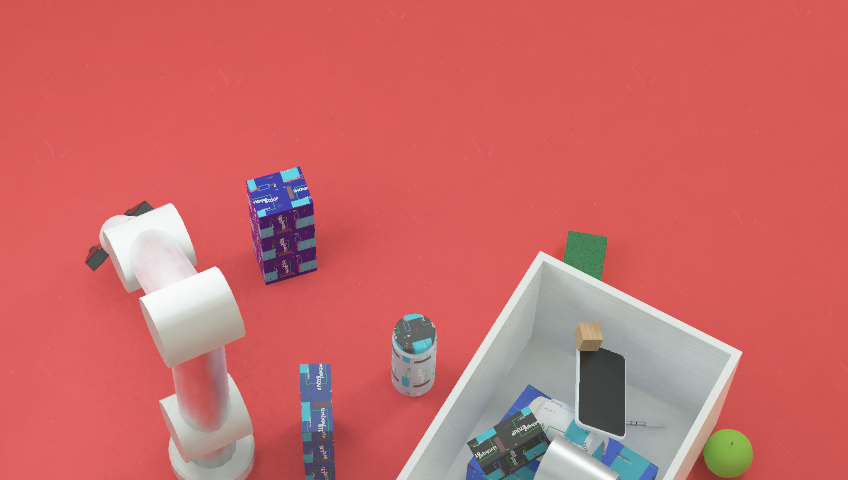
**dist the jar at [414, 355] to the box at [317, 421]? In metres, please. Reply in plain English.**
The real-world distance between the jar at [414, 355] and the box at [317, 421] is approximately 0.18 meters.

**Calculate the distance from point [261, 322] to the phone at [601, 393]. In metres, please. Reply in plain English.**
The segment joining point [261, 322] and the phone at [601, 393] has a length of 0.52 meters.

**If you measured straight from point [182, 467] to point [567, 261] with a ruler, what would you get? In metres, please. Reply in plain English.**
Point [567, 261] lies at a distance from point [182, 467] of about 0.63 meters.

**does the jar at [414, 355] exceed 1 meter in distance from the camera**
Yes

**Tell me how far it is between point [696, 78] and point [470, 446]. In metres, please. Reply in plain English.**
Point [696, 78] and point [470, 446] are 0.82 meters apart.

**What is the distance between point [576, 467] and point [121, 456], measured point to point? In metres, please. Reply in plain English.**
The actual distance between point [576, 467] and point [121, 456] is close to 0.65 meters.

